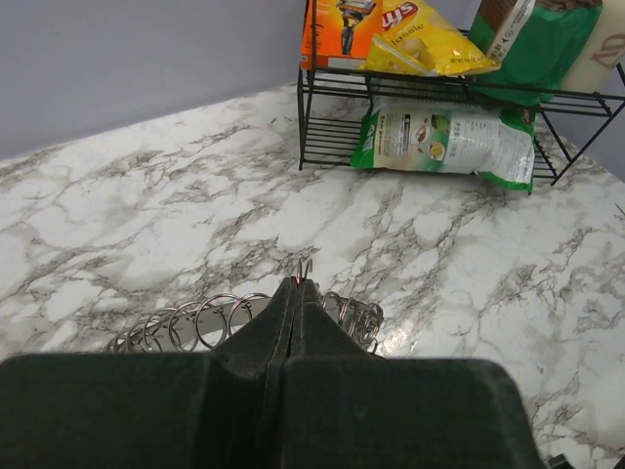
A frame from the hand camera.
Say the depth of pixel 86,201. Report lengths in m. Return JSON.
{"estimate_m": 0.498}
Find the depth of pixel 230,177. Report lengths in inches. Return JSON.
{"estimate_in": 21.8}
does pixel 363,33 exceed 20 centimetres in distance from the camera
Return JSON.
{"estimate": true}
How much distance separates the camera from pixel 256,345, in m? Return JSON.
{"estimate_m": 0.083}
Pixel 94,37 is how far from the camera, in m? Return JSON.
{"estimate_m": 0.481}
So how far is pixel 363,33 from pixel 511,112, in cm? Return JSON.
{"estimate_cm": 23.9}
